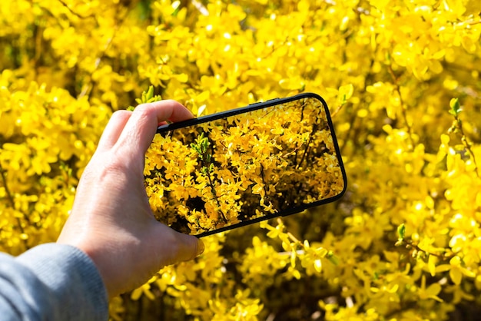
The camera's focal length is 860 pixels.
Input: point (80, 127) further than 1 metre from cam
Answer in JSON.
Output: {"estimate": false}
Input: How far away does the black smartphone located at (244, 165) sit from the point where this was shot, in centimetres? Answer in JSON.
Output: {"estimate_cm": 60.5}
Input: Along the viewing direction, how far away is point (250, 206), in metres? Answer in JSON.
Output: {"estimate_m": 0.605}
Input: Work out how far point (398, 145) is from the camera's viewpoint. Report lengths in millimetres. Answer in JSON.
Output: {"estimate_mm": 760}
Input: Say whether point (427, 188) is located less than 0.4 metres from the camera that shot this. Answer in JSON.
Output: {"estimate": false}
